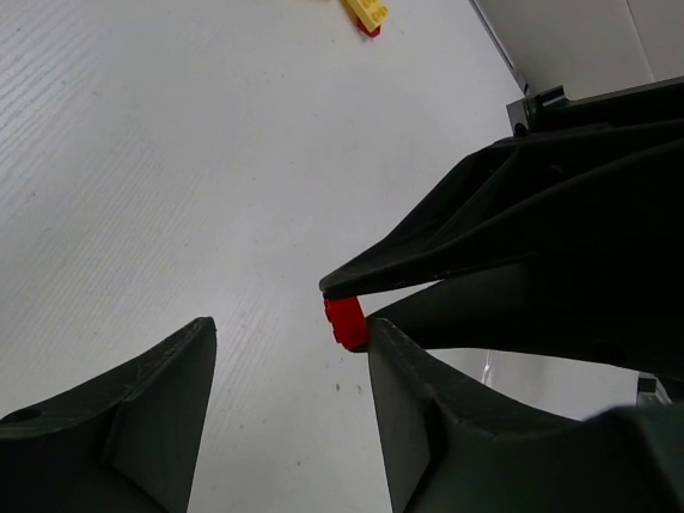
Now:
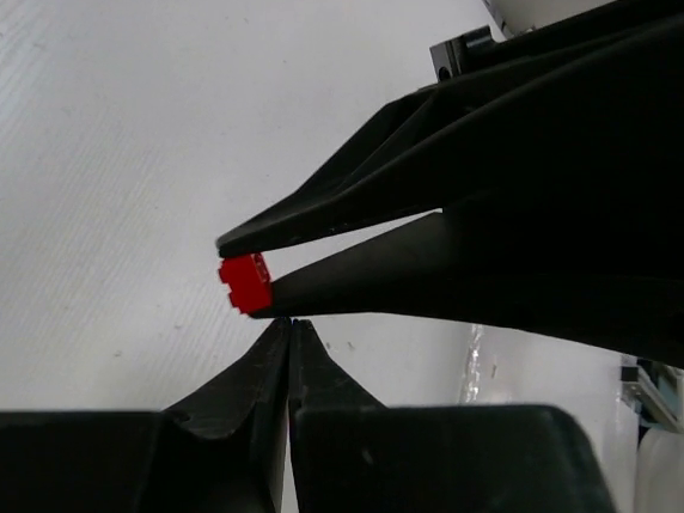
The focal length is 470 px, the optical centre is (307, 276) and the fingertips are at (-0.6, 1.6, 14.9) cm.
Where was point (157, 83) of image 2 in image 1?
[197, 130]
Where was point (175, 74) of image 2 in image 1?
[214, 123]
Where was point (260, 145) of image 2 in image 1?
[287, 191]
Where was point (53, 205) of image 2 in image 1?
[93, 237]
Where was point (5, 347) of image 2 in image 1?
[37, 366]
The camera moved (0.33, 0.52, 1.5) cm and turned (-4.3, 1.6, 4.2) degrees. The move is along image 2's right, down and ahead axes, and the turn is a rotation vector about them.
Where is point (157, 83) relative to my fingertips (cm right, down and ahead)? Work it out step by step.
In image 1: (197, 130)
Lens distortion: small, but the point shifts too little to triangulate reliably
Estimated depth ~ 31.4 cm
Right of the camera ~ -10.1 cm
Down from the camera ~ -13.1 cm
Offset = (right, down, depth) - fingertips = (-10.1, -13.1, 31.4) - (-0.6, 1.6, 14.9) = (-9.5, -14.7, 16.5) cm
Between the fingers? no
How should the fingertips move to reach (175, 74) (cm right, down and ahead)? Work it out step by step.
In image 1: (214, 123)
Lens distortion: small
Corrected for the turn = (214, 123) rotated by (4.3, -1.6, -4.2) degrees = (185, 90)
Shift in y = 90 - 74 = 16 px
Pixels from centre = 90 - 276 = -186 px
Depth = (focal length * move down - pixels from centre * move ahead) / shift = (470 * 0.52 - (-186) * 1.5) / 16 = (244.4 - (-279)) / 16 = 523.4 / 16 = 32.7 cm
Right of the camera ~ -9.3 cm
Down from the camera ~ -14.2 cm
Offset = (right, down, depth) - fingertips = (-9.3, -14.2, 32.7) - (-0.6, 1.6, 14.9) = (-8.7, -15.8, 17.8) cm
Between the fingers? no
